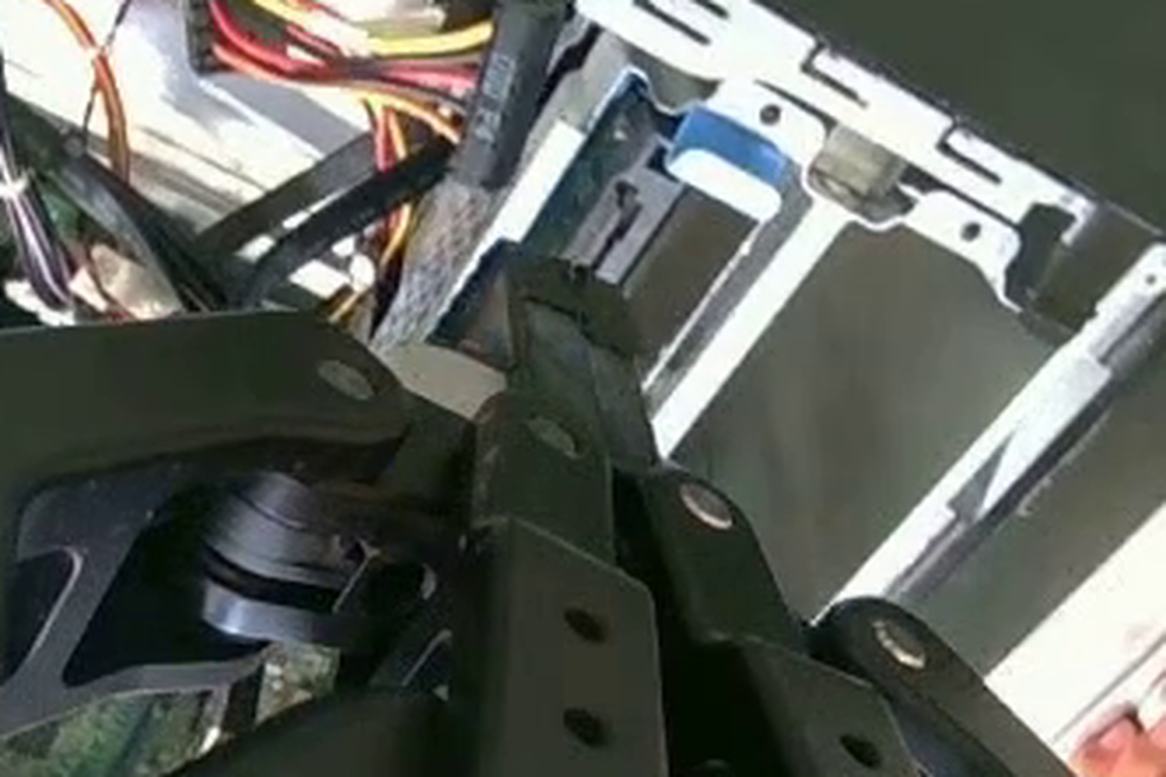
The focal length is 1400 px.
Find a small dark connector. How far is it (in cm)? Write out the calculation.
Position in the image: (526, 22)
Edge pixels: (480, 183), (535, 2)
Apparent size = √((535 − 480)² + (183 − 2)²) = 189 px
Real size ≈ 2.3 cm
Depth = focal length × real size ÷ apparent size = 1400 × 2.3 ÷ 189 = 17.0 cm
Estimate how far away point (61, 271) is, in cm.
31.5
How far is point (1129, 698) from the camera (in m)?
0.47
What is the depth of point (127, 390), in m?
0.10
